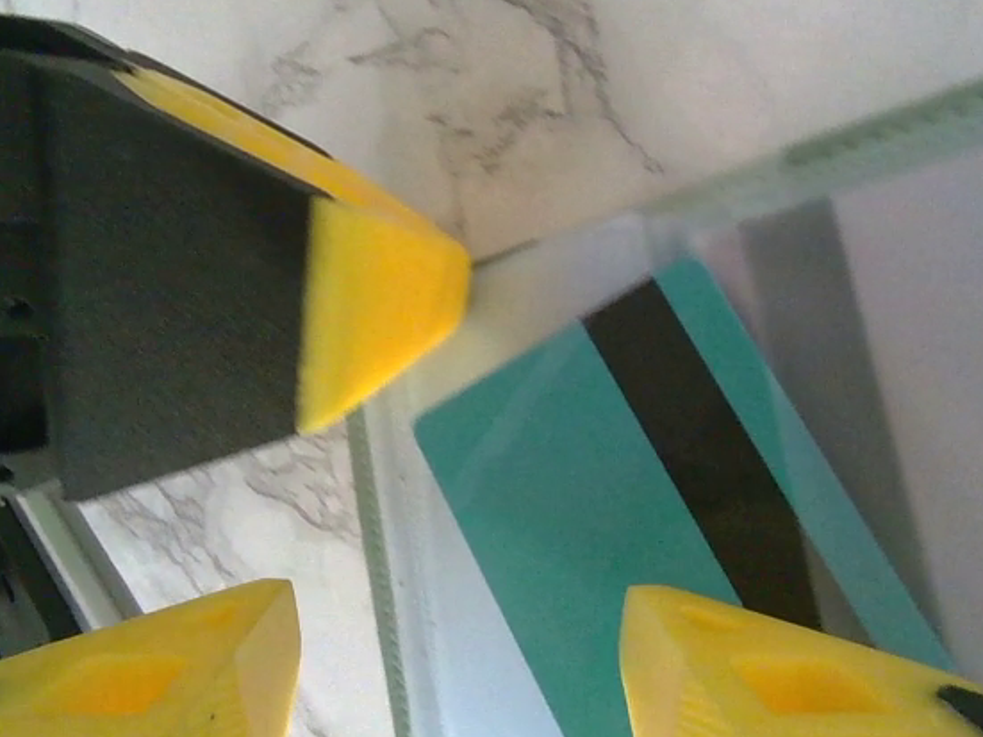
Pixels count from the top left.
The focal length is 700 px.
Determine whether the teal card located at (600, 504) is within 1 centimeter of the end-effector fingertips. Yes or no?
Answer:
no
